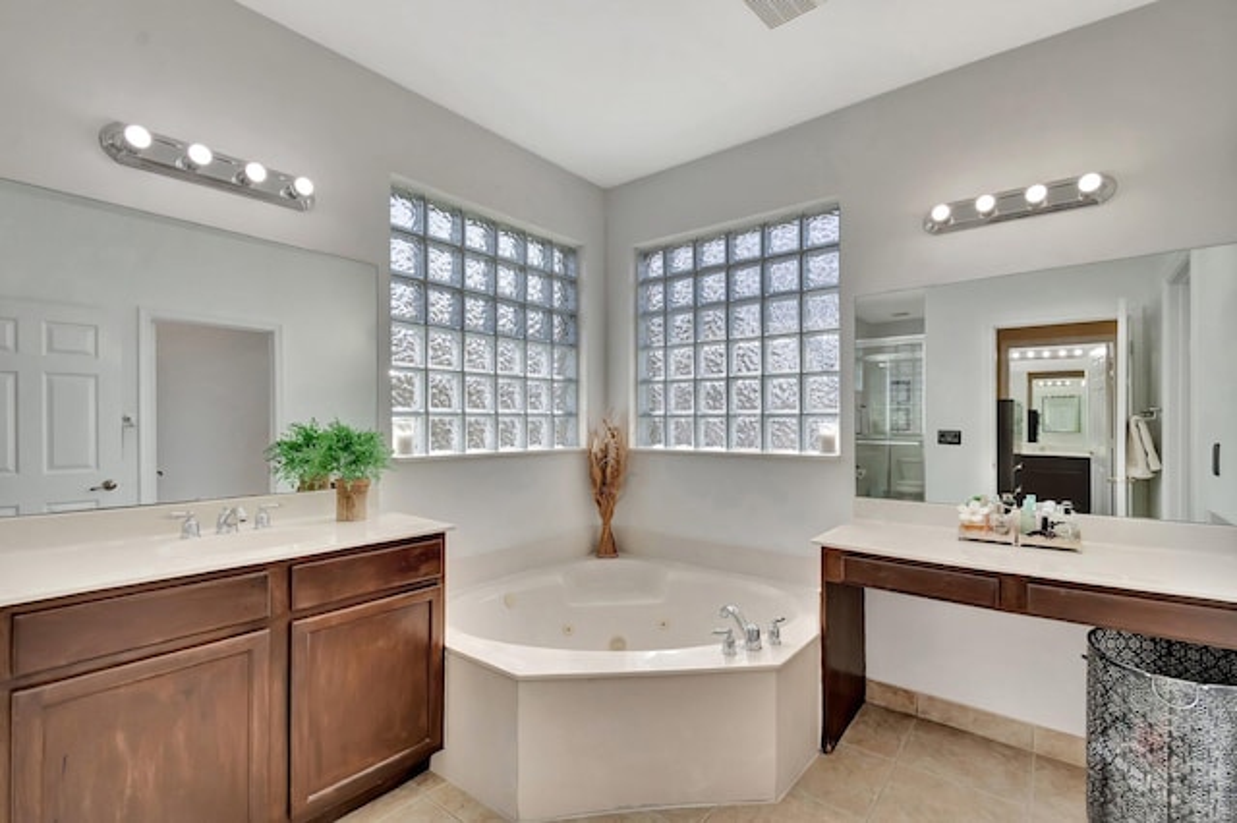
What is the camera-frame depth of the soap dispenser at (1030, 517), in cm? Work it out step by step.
Edges: (1028, 494), (1029, 534)
True span parallel to the image plane ~ 14.5 cm
Apparent span = sqrt((1029 - 1028)**2 + (534 - 494)**2) = 40 px
Focal length ~ 580 px
Distance from the camera = focal length * true span / apparent span = 580 * 14.5 / 40 = 210.2 cm
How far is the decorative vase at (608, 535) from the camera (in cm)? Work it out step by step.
Edges: (603, 515), (610, 558)
True span parallel to the image plane ~ 25.6 cm
Apparent span = sqrt((610 - 603)**2 + (558 - 515)**2) = 44 px
Distance from the camera = focal length * true span / apparent span = 580 * 25.6 / 44 = 337.5 cm
